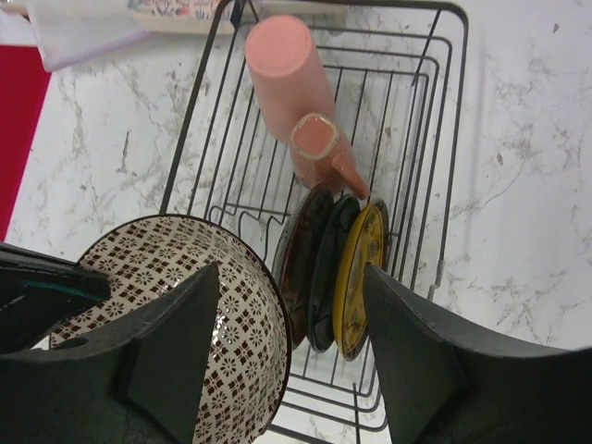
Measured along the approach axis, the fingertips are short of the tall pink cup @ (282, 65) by 221 mm.
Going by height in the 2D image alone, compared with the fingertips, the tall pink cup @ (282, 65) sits higher.
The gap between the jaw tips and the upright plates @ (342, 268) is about 132 mm.
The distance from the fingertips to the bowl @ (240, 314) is 61 mm.
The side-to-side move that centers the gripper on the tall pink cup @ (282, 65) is 7 mm left.
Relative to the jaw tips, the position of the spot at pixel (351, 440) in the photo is lower.
